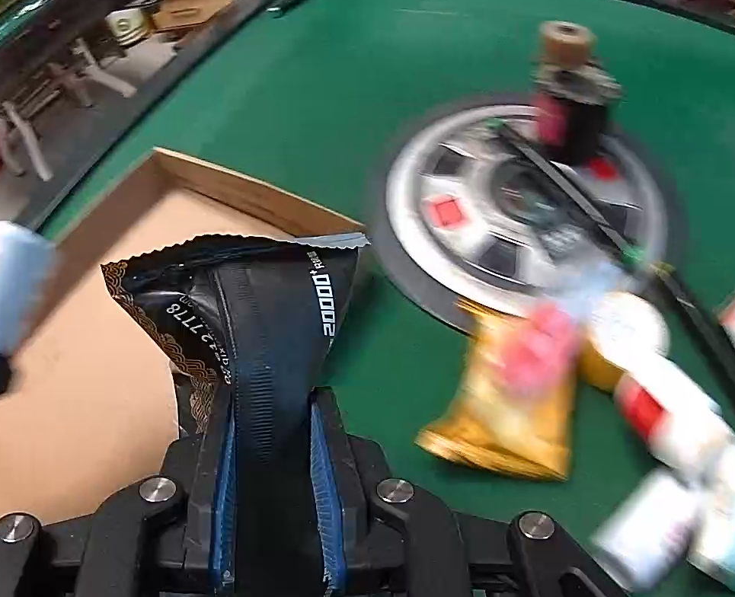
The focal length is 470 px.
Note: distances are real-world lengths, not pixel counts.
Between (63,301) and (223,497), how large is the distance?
0.304 m

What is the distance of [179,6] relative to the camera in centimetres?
205.7

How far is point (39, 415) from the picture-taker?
24.5cm

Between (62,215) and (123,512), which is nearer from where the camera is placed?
(123,512)

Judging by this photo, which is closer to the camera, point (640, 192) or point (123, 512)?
point (123, 512)

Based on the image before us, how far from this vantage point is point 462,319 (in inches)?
9.80

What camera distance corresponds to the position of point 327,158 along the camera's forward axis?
0.337m

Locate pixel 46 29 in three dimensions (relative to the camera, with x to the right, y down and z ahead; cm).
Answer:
(-108.5, -96.9, 116.0)

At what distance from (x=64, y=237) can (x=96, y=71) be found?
1863mm

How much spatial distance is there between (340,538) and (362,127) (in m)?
0.329

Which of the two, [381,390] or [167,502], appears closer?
[167,502]

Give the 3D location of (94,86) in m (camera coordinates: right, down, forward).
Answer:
(-1.525, -1.242, 2.162)

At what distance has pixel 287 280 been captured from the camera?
0.121m

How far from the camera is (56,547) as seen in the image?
57mm

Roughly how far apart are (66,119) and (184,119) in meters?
2.318

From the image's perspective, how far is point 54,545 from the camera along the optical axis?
0.058 m

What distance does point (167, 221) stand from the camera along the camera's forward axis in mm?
327

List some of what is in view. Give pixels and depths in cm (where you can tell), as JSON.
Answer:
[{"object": "round grey tray", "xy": [458, 209], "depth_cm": 29.0}, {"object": "black snack bag", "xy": [252, 316], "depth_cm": 11.4}, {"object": "red-and-white bottle", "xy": [670, 411]}, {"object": "gold pouch", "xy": [512, 407], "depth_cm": 19.5}]
